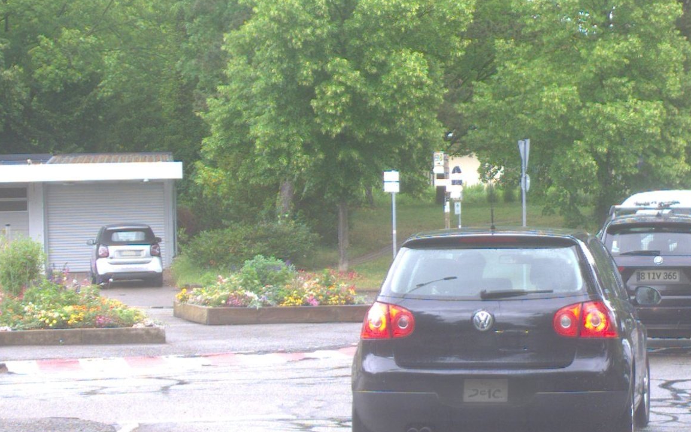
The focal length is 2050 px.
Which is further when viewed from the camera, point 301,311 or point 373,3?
point 373,3

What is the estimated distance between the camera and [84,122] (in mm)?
73069

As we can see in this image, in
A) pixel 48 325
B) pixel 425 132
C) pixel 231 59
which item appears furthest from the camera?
pixel 231 59

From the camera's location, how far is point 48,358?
22.6 m

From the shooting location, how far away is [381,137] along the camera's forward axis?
50828 mm

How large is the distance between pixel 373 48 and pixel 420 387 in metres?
36.9

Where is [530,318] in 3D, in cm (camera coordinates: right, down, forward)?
(106, 58, 1176)

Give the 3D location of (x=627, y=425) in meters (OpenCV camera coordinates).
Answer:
(1.63, 1.20, 11.79)

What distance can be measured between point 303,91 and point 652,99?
9.00 m

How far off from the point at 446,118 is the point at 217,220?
10642 mm

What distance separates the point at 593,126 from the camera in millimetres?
51197

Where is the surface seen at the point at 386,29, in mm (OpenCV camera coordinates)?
(959, -4348, 48146)

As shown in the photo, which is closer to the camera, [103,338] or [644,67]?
[103,338]

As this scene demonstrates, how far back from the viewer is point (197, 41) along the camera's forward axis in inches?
2940

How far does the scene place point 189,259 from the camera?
5809cm

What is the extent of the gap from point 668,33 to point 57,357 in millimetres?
32588

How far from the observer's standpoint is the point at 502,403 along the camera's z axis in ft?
38.5

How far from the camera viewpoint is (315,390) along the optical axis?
18.7 meters

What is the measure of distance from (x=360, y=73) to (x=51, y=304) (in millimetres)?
22749

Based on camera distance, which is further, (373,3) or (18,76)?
(18,76)

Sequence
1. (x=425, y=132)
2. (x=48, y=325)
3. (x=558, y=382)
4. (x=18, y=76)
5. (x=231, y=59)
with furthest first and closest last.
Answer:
(x=18, y=76), (x=231, y=59), (x=425, y=132), (x=48, y=325), (x=558, y=382)

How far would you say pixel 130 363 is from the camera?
2264 centimetres

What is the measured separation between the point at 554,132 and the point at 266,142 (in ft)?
23.8
